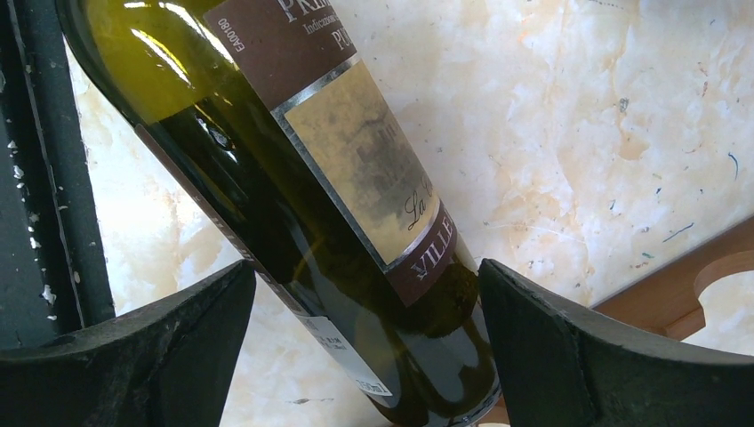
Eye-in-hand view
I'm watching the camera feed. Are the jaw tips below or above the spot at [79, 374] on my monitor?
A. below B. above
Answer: B
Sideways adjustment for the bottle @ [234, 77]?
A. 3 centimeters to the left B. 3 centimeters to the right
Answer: A
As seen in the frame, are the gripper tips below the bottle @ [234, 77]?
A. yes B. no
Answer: A
